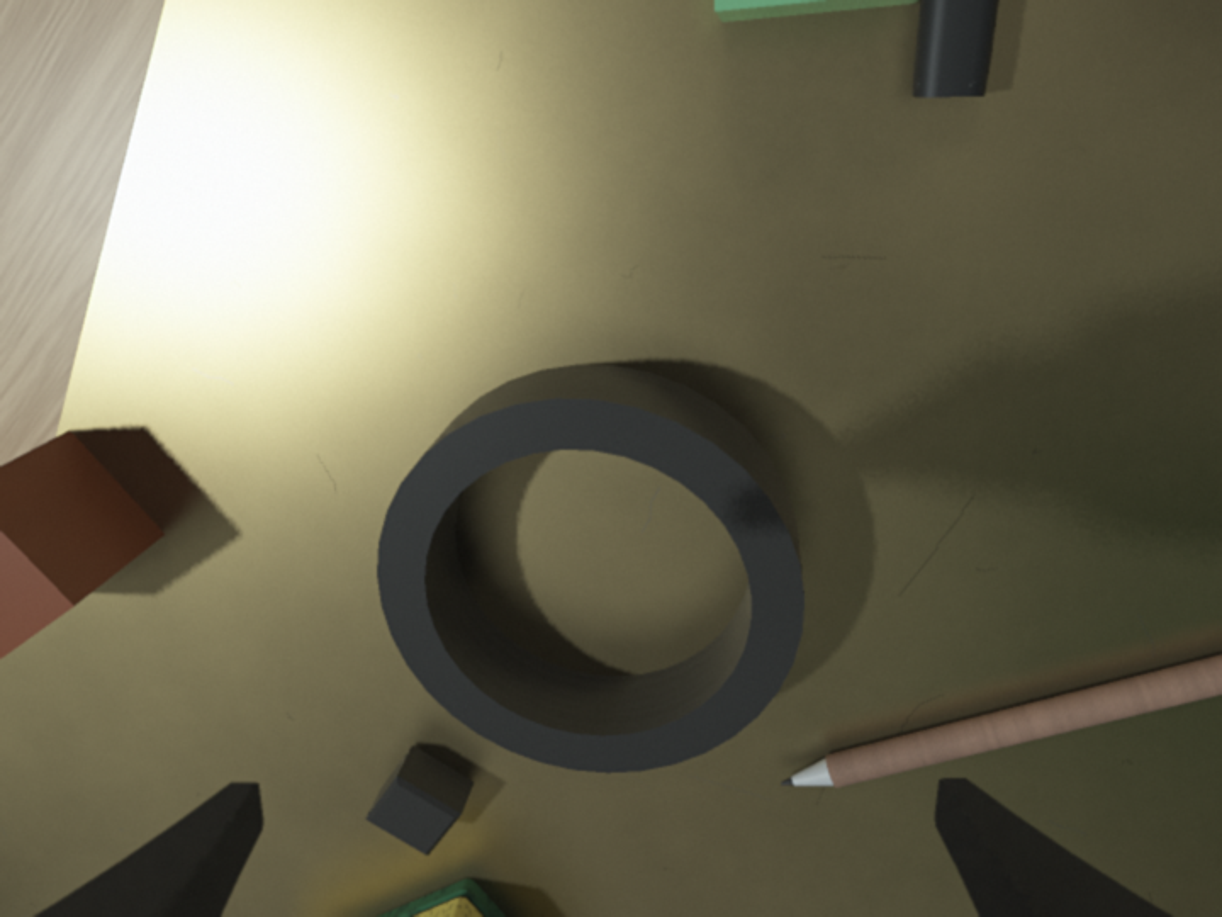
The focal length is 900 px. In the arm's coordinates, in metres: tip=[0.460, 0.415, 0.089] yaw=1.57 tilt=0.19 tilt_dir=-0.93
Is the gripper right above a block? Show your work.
Block: pixel (420, 800)
Where the gripper would land: (666, 486)
Gap right in the image ≈ -0.065 m
Gap up in the image ≈ -0.094 m
Image right, in the arm's axes = (cos(yaw), sin(yaw)) = (cos(1.57), sin(1.57)) = (0.001, 1.000)
Image up, in the arm's axes = (-sin(yaw), cos(yaw)) = (-1.000, 0.001)
Move = gap right × image right + gap up × image up = -0.065 × (0.001, 1.000) + (-0.094) × (-1.000, 0.001) = (0.094, -0.065) m
Target = tip + move = (0.460, 0.415) + (0.094, -0.065) = (0.554, 0.350) m
Length of the move = √(0.094² + (-0.065)²) = 0.114 m
Lined up (within 0.02 m)? 0.114 ≥ 0.02, so no
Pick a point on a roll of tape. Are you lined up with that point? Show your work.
Roll of tape: pixel (555, 695)
Where the gripper would land: (666, 486)
Gap right in the image ≈ -0.026 m
Gap up in the image ≈ -0.056 m
Image right, in the arm's axes = (cos(yaw), sin(yaw)) = (cos(1.57), sin(1.57)) = (0.001, 1.000)
Image up, in the arm's axes = (-sin(yaw), cos(yaw)) = (-1.000, 0.001)
Move = gap right × image right + gap up × image up = -0.026 × (0.001, 1.000) + (-0.056) × (-1.000, 0.001) = (0.056, -0.026) m
Target = tip + move = (0.460, 0.415) + (0.056, -0.026) = (0.516, 0.389) m
Length of the move = √(0.056² + (-0.026)²) = 0.062 m
Lined up (within 0.02 m)? 0.062 ≥ 0.02, so no
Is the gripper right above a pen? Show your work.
Pen: pixel (1017, 725)
Where the gripper would land: (666, 486)
Gap right in the image ≈ 0.089 m
Gap up in the image ≈ -0.056 m
Image right, in the arm's axes = (cos(yaw), sin(yaw)) = (cos(1.57), sin(1.57)) = (0.001, 1.000)
Image up, in the arm's axes = (-sin(yaw), cos(yaw)) = (-1.000, 0.001)
Move = gap right × image right + gap up × image up = 0.089 × (0.001, 1.000) + (-0.056) × (-1.000, 0.001) = (0.056, 0.089) m
Target = tip + move = (0.460, 0.415) + (0.056, 0.089) = (0.516, 0.504) m
Length of the move = √(0.056² + 0.089²) = 0.105 m
Lined up (within 0.02 m)? 0.105 ≥ 0.02, so no
